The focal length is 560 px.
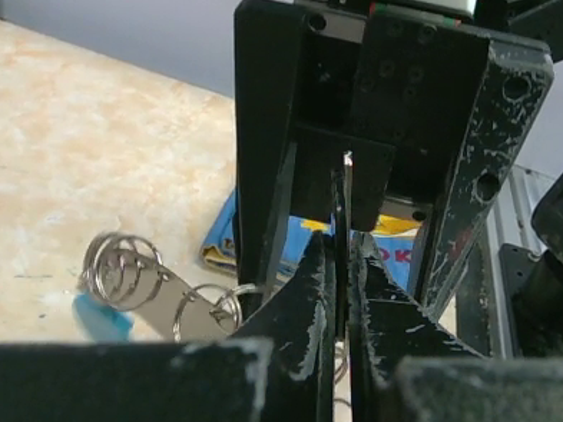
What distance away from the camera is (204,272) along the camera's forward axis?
0.473m

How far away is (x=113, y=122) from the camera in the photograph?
2.025 ft

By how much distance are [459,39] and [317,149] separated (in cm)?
5.7

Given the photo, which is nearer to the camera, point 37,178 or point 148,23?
point 37,178

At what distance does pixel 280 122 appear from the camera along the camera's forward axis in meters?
0.177

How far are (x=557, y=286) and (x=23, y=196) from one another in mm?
461

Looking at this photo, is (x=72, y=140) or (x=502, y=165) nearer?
(x=502, y=165)

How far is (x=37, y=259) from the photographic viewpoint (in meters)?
0.445

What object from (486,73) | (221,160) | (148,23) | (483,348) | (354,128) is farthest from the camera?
(148,23)

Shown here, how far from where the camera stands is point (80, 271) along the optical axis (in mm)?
443

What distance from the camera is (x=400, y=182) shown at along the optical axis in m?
0.185

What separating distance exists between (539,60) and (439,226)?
0.060 meters

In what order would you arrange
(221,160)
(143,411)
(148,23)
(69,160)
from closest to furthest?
(143,411) < (69,160) < (221,160) < (148,23)

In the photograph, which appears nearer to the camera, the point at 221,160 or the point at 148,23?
the point at 221,160

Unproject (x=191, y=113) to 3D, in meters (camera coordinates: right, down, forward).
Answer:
(-0.105, -0.116, 0.671)

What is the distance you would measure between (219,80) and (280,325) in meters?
0.739

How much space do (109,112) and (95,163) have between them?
0.101m

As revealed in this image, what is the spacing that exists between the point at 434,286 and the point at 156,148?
463 mm

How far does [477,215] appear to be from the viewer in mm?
175

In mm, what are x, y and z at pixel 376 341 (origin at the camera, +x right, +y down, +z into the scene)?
(13, 18, 79)

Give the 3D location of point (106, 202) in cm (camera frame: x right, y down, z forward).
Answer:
(-15.3, -0.8, 51.3)

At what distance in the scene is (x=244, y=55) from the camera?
6.79 inches

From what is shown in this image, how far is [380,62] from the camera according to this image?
17.0cm
